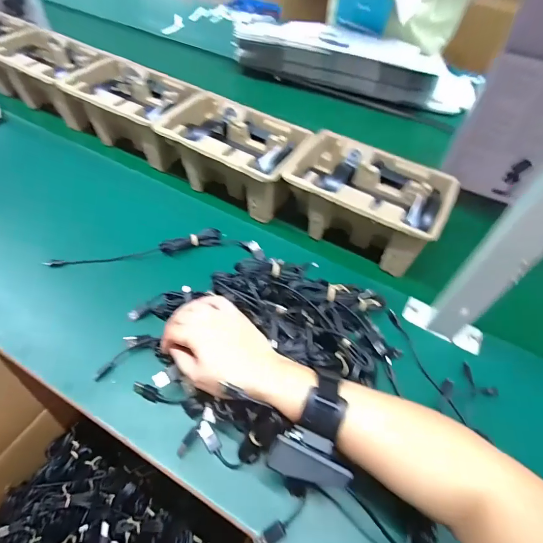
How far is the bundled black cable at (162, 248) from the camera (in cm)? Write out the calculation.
Opposite edges: (43, 263), (263, 253)
Real size ~ 33.5 cm
Size in the image = sqrt((263 - 43)**2 + (263 - 253)**2) = 220 px
Focal length ~ 350 px
Depth = focal length * real size / size in the image = 350 * 33.5 / 220 = 53.3 cm
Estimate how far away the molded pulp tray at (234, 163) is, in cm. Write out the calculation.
Opposite edges: (154, 129), (286, 185)
Real size ~ 24.8 cm
Size in the image = sqrt((286 - 154)**2 + (185 - 129)**2) = 143 px
Depth = focal length * real size / size in the image = 350 * 24.8 / 143 = 60.7 cm
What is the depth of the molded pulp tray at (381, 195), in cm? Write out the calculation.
Opposite edges: (287, 163), (440, 234)
Real size ~ 26.7 cm
Size in the image = sqrt((440 - 287)**2 + (234 - 163)**2) = 169 px
Depth = focal length * real size / size in the image = 350 * 26.7 / 169 = 55.3 cm
